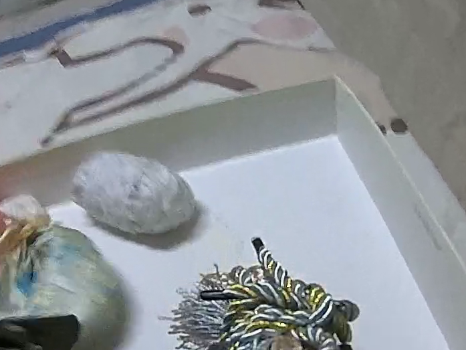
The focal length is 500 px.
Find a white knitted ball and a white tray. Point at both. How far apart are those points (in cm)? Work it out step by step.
White knitted ball: at (126, 193), depth ≈ 27.8 cm
White tray: at (297, 168), depth ≈ 33.6 cm
Gap in the image plane ≈ 10.2 cm
Depth gap = 33.6 − 27.8 = 5.8 cm
Total distance = √(gap in the image plane² + depth gap²) = √(10.2² + 5.8²) = 11.7 cm
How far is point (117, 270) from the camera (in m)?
0.29
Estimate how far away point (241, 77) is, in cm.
39.9
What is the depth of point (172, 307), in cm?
27.2
